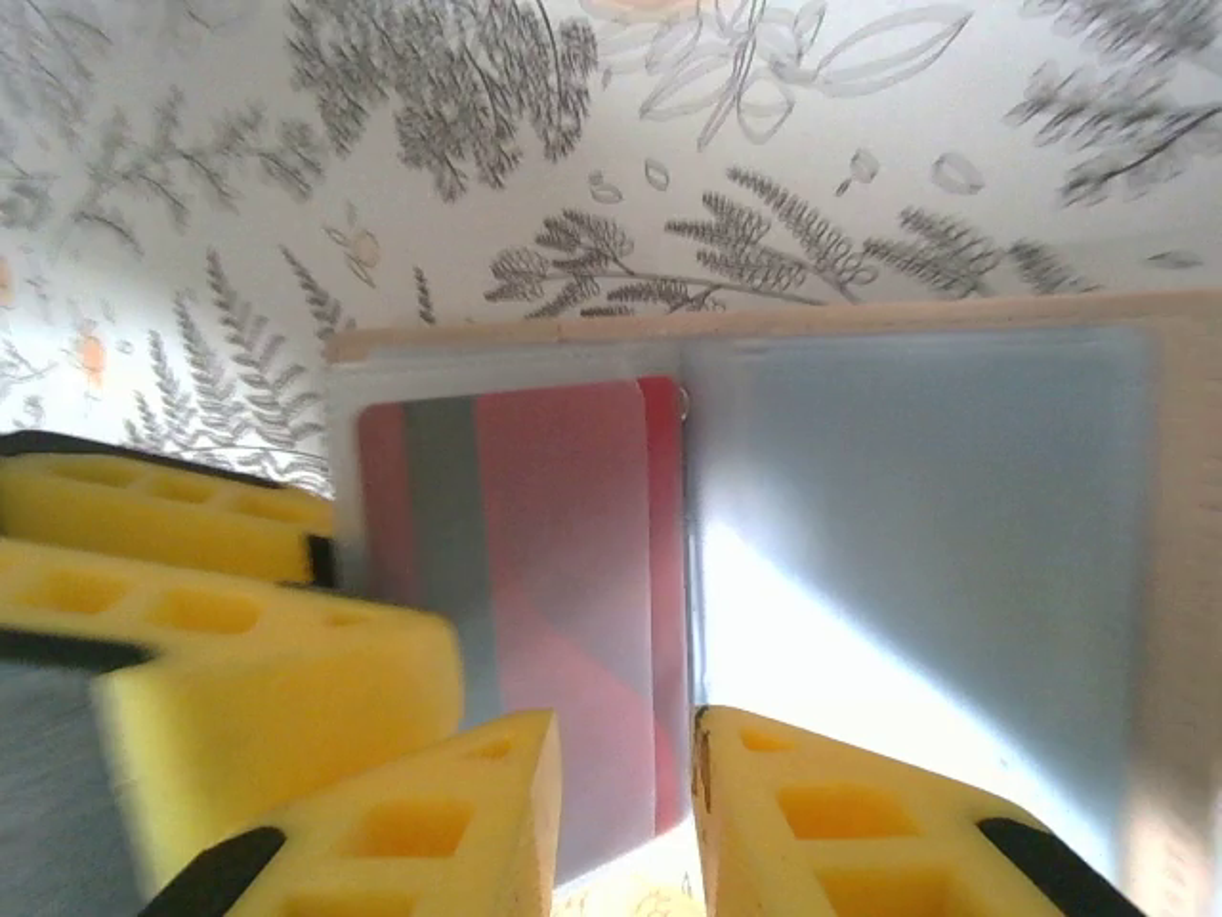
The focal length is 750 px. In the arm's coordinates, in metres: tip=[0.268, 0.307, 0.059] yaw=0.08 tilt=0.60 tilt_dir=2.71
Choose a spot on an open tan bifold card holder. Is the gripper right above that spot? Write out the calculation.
Open tan bifold card holder: pixel (917, 574)
Where the gripper would land: (745, 630)
Gap right in the image ≈ 0.028 m
Gap up in the image ≈ 0.015 m
Image right, in the arm's axes = (cos(yaw), sin(yaw)) = (cos(0.08), sin(0.08)) = (0.997, 0.080)
Image up, in the arm's axes = (-sin(yaw), cos(yaw)) = (-0.080, 0.997)
Move = gap right · image right + gap up · image up = 0.028 · (0.997, 0.080) + 0.015 · (-0.080, 0.997) = (0.027, 0.017) m
Target = tip + move = (0.268, 0.307) + (0.027, 0.017) = (0.295, 0.324) m
Length of the move = √(0.027² + 0.017²) = 0.032 m
Lined up (within 0.02 m)? 0.032 ≥ 0.02, so no
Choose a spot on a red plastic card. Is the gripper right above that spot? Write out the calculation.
Red plastic card: pixel (554, 574)
Where the gripper would land: (745, 630)
Gap right in the image ≈ -0.019 m
Gap up in the image ≈ 0.016 m
Image right, in the arm's axes = (cos(yaw), sin(yaw)) = (cos(0.08), sin(0.08)) = (0.997, 0.080)
Image up, in the arm's axes = (-sin(yaw), cos(yaw)) = (-0.080, 0.997)
Move = gap right · image right + gap up · image up = -0.019 · (0.997, 0.080) + 0.016 · (-0.080, 0.997) = (-0.020, 0.014) m
Target = tip + move = (0.268, 0.307) + (-0.020, 0.014) = (0.248, 0.321) m
Length of the move = √((-0.020)² + 0.014²) = 0.024 m
Lined up (within 0.02 m)? 0.024 ≥ 0.02, so no
